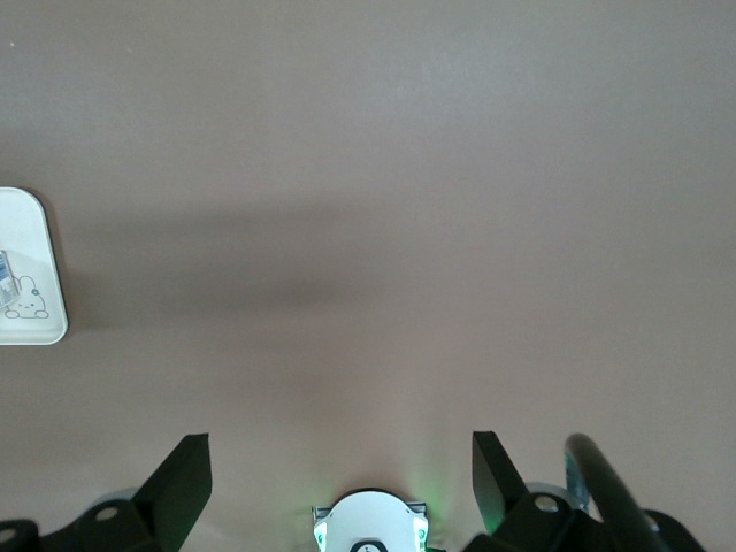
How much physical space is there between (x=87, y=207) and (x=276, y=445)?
0.43 metres

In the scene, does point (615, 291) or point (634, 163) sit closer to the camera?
point (634, 163)

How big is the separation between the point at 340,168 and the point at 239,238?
164mm

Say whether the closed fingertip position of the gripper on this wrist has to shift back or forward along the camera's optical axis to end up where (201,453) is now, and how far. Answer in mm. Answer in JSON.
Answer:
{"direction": "back", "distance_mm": 22}

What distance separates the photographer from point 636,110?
0.54m

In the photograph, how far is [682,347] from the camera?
2.095ft

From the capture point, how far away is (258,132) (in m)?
0.55

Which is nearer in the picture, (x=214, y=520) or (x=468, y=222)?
(x=468, y=222)

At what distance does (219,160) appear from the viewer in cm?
56.0

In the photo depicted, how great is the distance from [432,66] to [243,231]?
31.5 centimetres

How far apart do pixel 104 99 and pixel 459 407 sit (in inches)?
24.90

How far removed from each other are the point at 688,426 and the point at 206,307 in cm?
74.7

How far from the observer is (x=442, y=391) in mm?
663

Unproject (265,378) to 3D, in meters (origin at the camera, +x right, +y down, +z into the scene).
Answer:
(-0.156, 0.149, 0.657)

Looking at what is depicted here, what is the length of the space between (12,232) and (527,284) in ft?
2.27

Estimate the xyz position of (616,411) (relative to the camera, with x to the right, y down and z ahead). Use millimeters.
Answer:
(375, 203, 672)

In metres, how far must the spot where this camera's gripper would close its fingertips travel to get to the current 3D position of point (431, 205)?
0.45

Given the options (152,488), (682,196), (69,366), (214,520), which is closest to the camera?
(152,488)

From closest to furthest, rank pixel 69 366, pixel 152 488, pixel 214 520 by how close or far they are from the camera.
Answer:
pixel 152 488, pixel 69 366, pixel 214 520

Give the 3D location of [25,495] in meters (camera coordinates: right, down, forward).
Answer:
(-0.566, 0.357, 0.725)

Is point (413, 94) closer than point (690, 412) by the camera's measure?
Yes

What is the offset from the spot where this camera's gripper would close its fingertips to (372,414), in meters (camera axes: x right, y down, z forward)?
(0.012, 0.148, 0.512)

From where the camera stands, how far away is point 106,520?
0.10 meters

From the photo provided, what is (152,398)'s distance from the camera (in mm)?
668

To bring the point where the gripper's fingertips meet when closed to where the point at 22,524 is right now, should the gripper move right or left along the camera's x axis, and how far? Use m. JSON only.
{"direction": "left", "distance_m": 0.067}

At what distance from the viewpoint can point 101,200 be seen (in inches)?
22.66

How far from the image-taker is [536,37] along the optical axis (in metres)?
0.52
